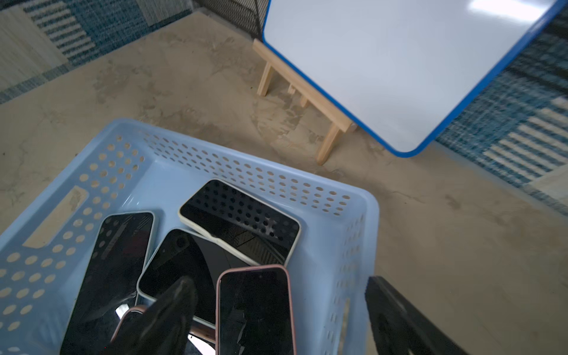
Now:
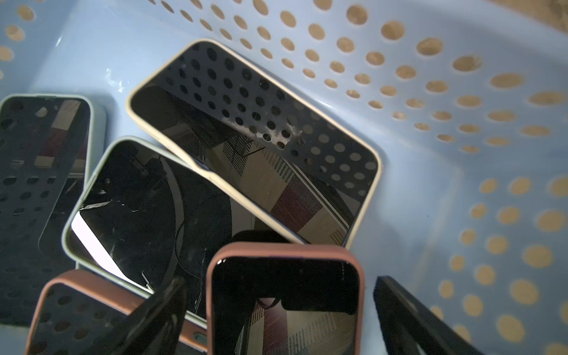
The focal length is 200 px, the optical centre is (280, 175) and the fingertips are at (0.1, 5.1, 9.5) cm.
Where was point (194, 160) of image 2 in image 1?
[210, 234]
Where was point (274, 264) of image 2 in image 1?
[248, 274]
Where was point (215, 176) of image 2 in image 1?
[220, 240]
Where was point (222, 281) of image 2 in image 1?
[223, 286]
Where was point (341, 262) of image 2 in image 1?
[277, 269]
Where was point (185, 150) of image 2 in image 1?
[205, 230]
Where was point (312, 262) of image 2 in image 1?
[265, 271]
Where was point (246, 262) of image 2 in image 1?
[235, 275]
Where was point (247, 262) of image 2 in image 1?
[235, 275]
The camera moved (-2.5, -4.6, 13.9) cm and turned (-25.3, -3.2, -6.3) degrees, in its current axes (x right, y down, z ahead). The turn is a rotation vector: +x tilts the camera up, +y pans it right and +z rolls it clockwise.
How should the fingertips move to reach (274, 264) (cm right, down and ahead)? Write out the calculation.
Same point in image 1: (248, 274)
Lens distortion: small, but non-square pixels can throw off triangulation
Depth by eye ≈ 8.8 cm
Right of the camera ≈ -0.3 cm
Down from the camera ≈ 3.6 cm
From the fingertips = (right, down, depth) - fingertips = (-0.3, 3.6, 8.8) - (0.1, 5.1, 9.5) = (-0.4, -1.5, -0.7) cm
Between the fingers? maybe
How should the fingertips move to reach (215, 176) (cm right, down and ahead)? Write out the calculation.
Same point in image 1: (220, 240)
Lens distortion: small, but non-square pixels can throw off triangulation
Depth by eye ≈ 11.3 cm
Right of the camera = (x - centre x) · depth / focal length = (215 - 280) · 11.3 / 200 = -3.7 cm
Down from the camera = (y - centre y) · depth / focal length = (176 - 175) · 11.3 / 200 = 0.1 cm
From the fingertips = (right, down, depth) - fingertips = (-3.7, 0.1, 11.3) - (0.1, 5.1, 9.5) = (-3.8, -5.0, 1.8) cm
Between the fingers? no
